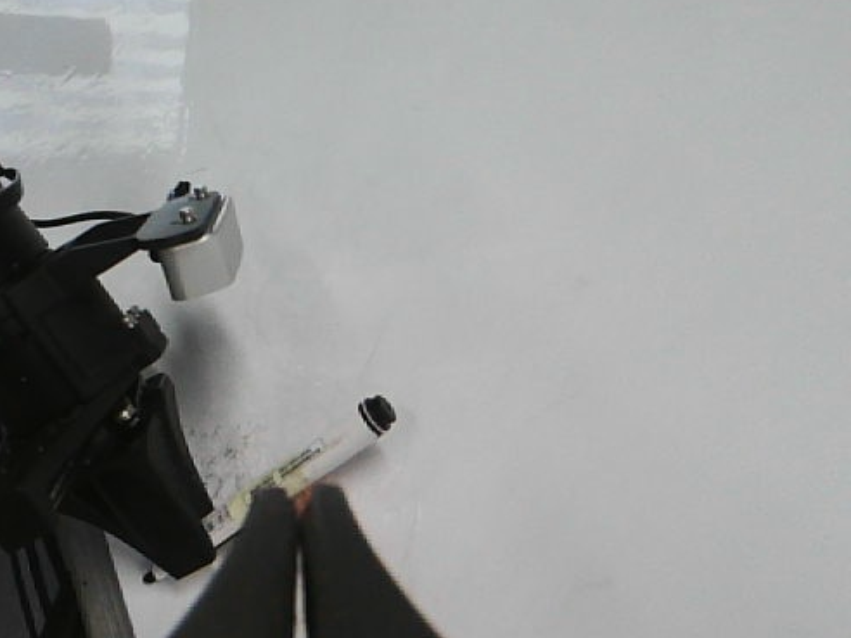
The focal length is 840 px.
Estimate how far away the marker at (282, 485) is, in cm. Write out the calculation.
Actual span ≈ 9.6 cm
Edges: (211, 538), (390, 406)
Apparent span = √((390 − 211)² + (538 − 406)²) = 222 px
Depth = focal length × actual span / apparent span = 840 × 9.6 / 222 = 36.3 cm
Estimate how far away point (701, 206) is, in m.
0.350
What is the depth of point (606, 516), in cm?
30.7
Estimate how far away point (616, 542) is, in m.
0.301
